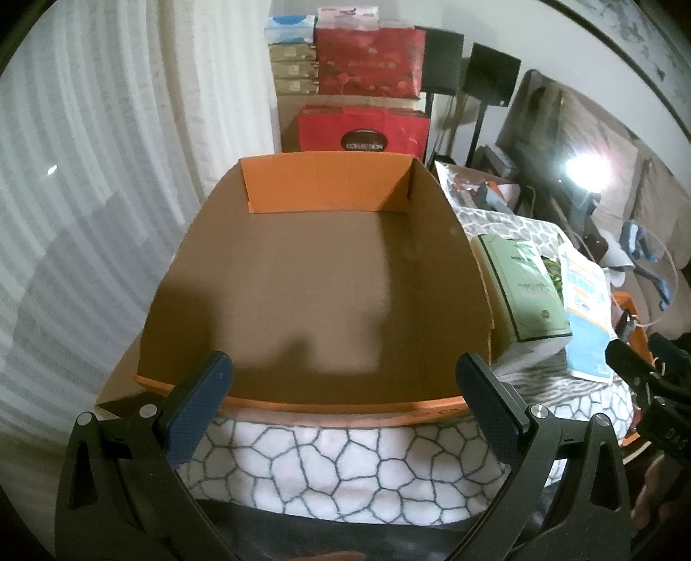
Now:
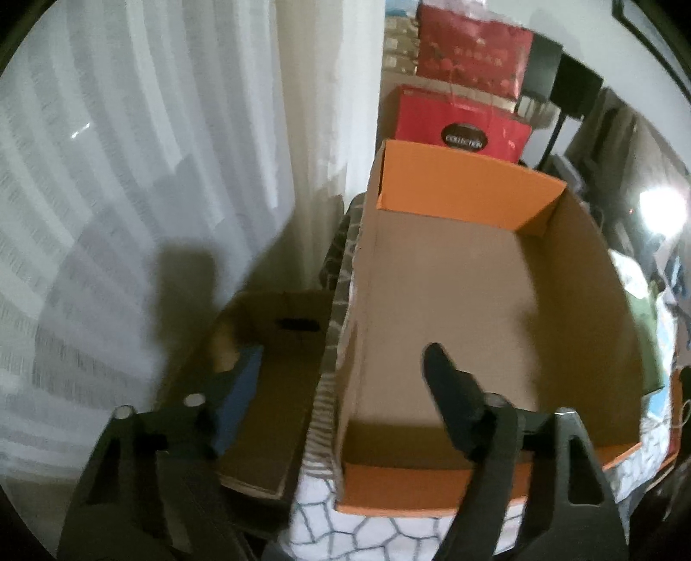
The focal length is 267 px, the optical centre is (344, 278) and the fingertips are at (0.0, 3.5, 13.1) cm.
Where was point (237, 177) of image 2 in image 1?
[151, 203]
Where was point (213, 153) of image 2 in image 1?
[133, 188]
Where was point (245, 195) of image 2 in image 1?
[157, 216]
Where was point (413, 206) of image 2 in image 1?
[278, 205]
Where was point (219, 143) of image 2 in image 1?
[134, 180]
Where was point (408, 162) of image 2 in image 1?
[264, 171]
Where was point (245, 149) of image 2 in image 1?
[152, 182]
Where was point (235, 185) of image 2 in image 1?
[150, 209]
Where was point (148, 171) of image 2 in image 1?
[88, 204]
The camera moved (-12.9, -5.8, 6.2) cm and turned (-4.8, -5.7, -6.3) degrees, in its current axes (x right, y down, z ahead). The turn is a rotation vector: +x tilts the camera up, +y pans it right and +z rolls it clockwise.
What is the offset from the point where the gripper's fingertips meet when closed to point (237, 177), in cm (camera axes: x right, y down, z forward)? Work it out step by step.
Match in image 1: (151, 203)
Lens distortion: too large to triangulate
Depth ≈ 28.1 cm
Right of the camera ≈ -12.6 cm
Down from the camera ≈ -11.9 cm
From the fingertips = (right, down, depth) - fingertips = (-12.6, -11.9, 28.1) - (0.0, 3.5, 13.1) = (-12.6, -15.4, 15.0) cm
Is that point where the fingertips would close? no
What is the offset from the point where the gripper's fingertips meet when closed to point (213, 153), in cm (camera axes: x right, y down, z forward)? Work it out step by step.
Match in image 1: (133, 188)
Lens distortion: too large to triangulate
Depth ≈ 24.7 cm
Right of the camera ≈ -14.5 cm
Down from the camera ≈ -13.8 cm
From the fingertips = (right, down, depth) - fingertips = (-14.5, -13.8, 24.7) - (0.0, 3.5, 13.1) = (-14.5, -17.3, 11.6) cm
Is that point where the fingertips would close? no
